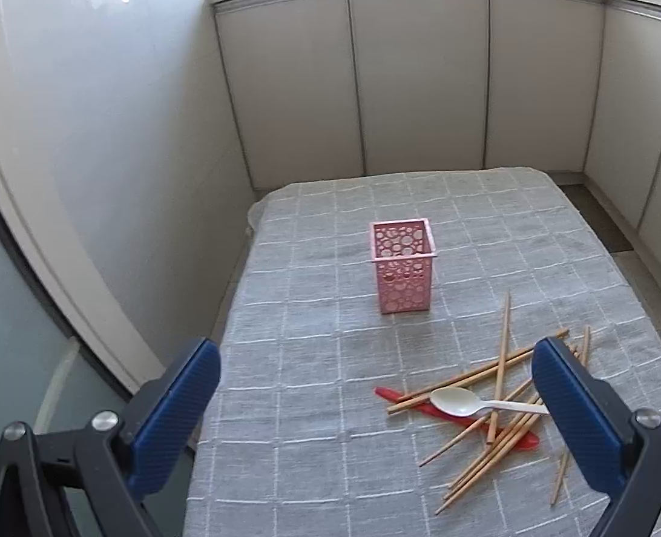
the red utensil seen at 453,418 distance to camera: 14 inches
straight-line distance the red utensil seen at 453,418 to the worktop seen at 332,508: 6 inches
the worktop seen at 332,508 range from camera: 12 inches
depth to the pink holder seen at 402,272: 17 inches
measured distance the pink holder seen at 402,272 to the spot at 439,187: 12 inches
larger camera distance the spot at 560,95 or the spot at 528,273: The spot at 560,95
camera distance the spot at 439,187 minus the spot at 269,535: 15 inches
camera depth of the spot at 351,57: 36 inches
